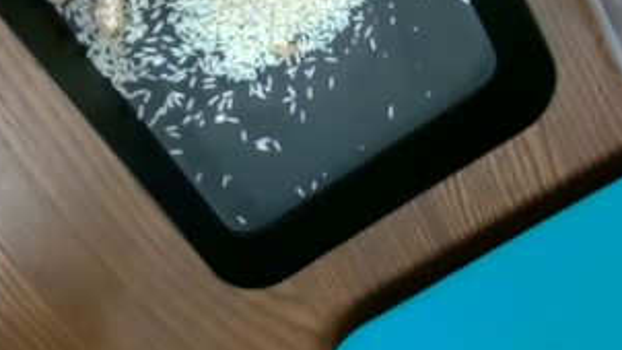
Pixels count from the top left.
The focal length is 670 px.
The distance from the camera to the surface at column 620, row 173 comes out to 392 millimeters.
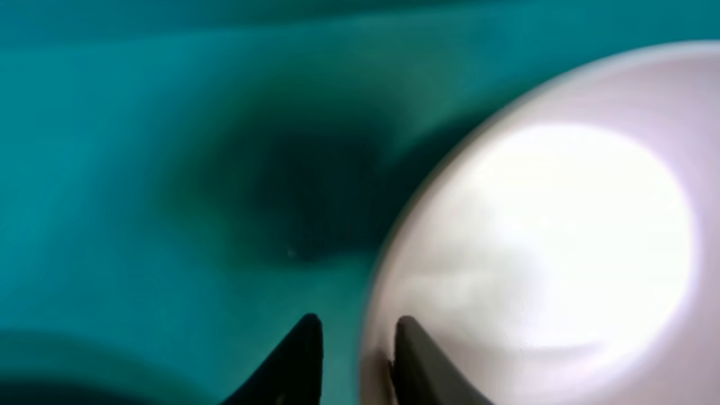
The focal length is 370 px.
The distance from the camera to the surface at column 440, row 263 comes out to 115 millimeters.
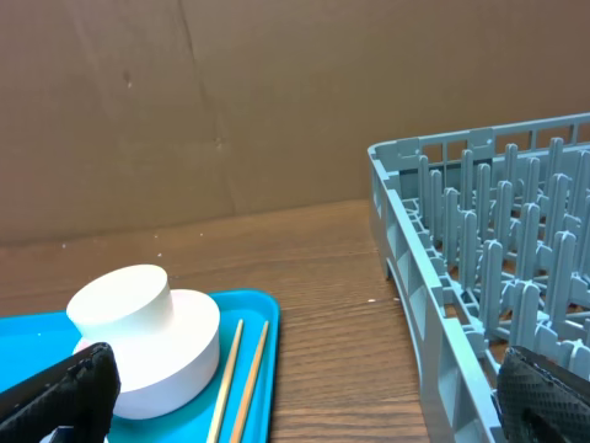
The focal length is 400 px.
The distance from the camera to the surface at column 348, row 222 comes out to 565 millimeters.
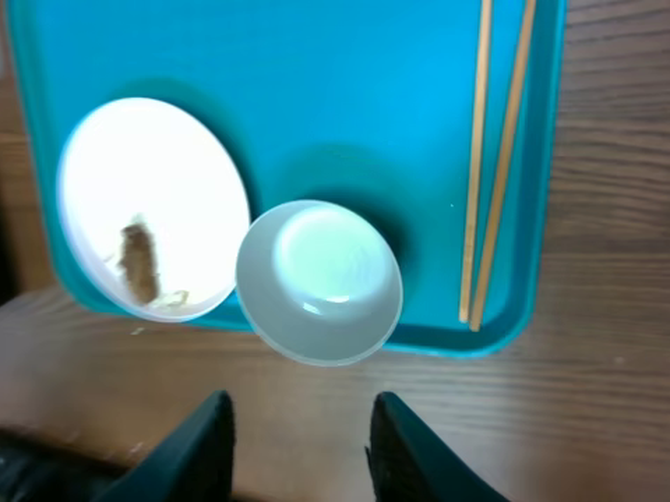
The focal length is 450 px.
The distance from the camera to the surface at column 360, row 29 comes out to 303 millimeters.
